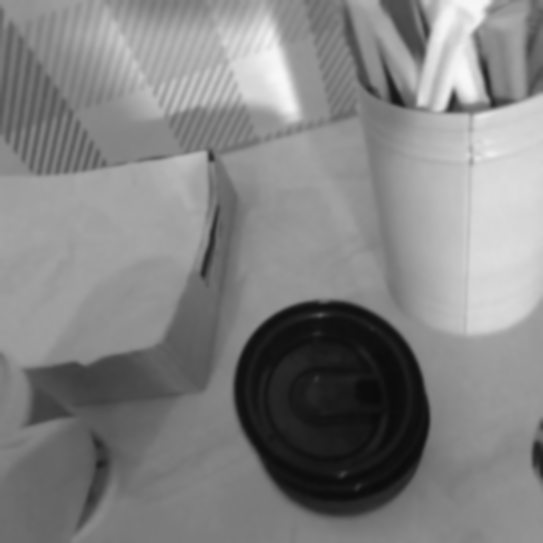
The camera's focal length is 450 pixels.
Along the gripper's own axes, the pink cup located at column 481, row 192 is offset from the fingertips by 2.9 in to the right, 0.7 in up and 4.8 in forward.
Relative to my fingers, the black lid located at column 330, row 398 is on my right.
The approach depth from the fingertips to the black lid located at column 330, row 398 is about 4.3 in.
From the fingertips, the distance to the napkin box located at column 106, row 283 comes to 11.5 in.
